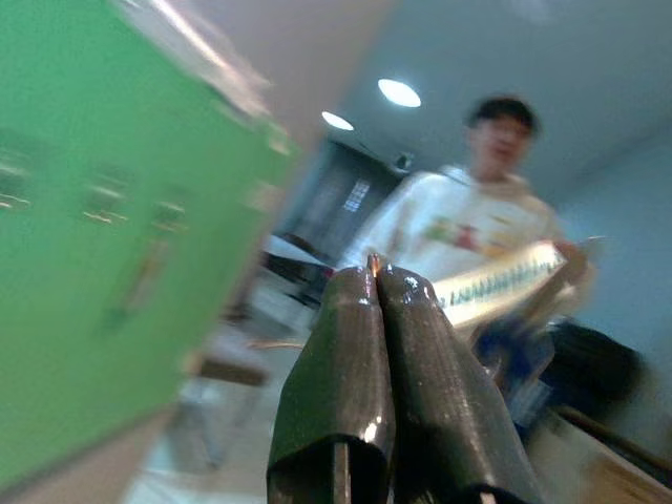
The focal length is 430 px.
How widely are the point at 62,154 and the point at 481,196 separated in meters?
0.94

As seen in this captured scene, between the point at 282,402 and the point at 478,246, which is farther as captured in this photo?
the point at 478,246

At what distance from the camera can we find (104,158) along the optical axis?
1.094ft

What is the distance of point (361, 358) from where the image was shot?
2.47 inches

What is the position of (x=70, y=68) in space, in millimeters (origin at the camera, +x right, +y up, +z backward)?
(-176, 119, -278)

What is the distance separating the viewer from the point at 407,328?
7.0cm

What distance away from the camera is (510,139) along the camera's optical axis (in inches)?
40.44

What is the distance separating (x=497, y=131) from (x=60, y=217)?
0.96m

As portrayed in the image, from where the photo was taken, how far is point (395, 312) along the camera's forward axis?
75 mm

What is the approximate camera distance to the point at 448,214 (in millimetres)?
1067

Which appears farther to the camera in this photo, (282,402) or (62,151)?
(62,151)

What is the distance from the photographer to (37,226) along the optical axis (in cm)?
30.4

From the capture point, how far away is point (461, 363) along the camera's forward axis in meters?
0.06

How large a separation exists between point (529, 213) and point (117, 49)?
0.96m

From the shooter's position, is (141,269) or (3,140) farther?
(141,269)

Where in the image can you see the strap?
(494, 282)

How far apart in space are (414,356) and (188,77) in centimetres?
39.9

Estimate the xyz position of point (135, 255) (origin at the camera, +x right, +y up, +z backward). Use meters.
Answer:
(-0.201, -0.005, -0.421)
